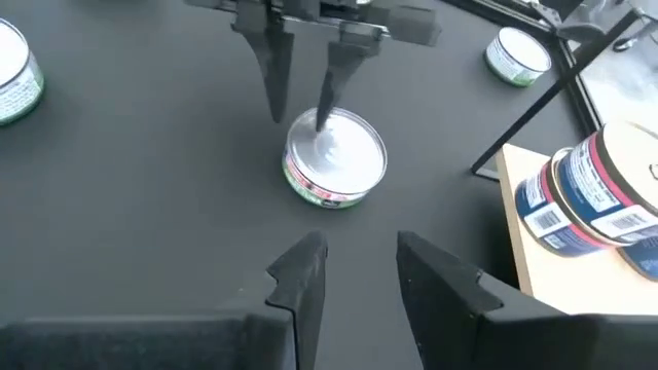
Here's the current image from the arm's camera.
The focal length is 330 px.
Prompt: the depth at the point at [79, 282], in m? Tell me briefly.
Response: The depth of the point at [79, 282] is 0.201 m.

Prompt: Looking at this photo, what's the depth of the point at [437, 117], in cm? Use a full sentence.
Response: The z-distance from the camera to the point at [437, 117] is 38.3 cm.

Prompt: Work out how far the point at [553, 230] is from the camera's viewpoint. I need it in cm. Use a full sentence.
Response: The range from the camera to the point at [553, 230] is 25.7 cm.

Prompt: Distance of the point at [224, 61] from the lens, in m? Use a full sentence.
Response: The point at [224, 61] appears at a camera distance of 0.325 m.

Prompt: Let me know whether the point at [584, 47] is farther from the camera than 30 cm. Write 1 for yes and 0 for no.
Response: 1

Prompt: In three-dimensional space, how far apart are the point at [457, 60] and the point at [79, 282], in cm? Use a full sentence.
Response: The direct distance between the point at [457, 60] and the point at [79, 282] works out to 47.7 cm.

